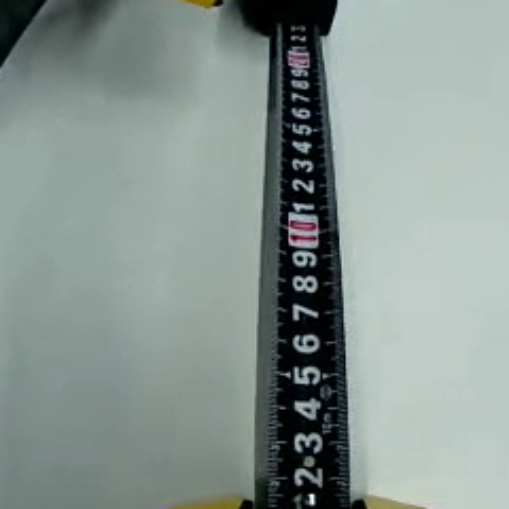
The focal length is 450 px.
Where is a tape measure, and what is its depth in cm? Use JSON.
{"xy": [306, 474], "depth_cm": 11.8}
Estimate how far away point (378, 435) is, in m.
0.134
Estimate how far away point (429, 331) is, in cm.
14.8
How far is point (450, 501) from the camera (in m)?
0.124
